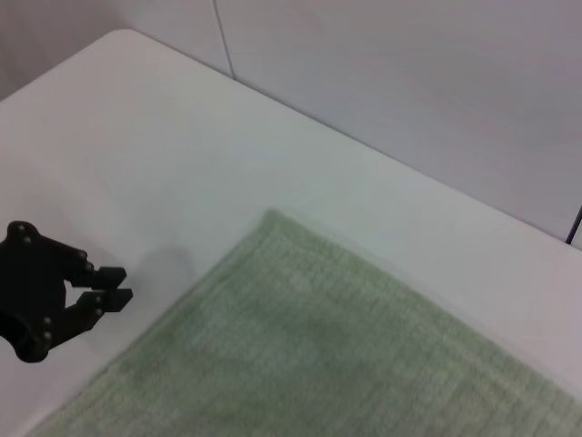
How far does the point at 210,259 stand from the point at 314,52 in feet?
0.655

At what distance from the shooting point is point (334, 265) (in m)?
0.453

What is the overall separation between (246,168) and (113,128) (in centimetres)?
16.6

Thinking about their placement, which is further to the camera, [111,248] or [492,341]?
[111,248]

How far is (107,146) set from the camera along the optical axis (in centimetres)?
57.7

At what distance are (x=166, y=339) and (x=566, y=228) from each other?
12.64 inches

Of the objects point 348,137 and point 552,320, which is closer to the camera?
point 552,320

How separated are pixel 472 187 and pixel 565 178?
87mm

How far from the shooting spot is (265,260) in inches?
18.11

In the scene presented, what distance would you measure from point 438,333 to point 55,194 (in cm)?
38.3

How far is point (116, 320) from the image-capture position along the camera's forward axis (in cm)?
44.6

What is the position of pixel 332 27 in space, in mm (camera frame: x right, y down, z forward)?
(28, -152, 437)

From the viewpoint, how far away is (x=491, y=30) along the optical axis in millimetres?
340

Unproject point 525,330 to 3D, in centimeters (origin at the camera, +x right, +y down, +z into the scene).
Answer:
(16.5, 8.1, 40.3)

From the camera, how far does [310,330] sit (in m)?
0.418

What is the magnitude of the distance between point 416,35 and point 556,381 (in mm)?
256

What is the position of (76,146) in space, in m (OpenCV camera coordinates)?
(-0.231, -0.077, 0.582)

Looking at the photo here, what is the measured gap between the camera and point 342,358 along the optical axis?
402 mm

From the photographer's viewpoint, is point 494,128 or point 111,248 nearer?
point 494,128

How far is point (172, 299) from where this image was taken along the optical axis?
45.2cm

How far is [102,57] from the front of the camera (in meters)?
0.675
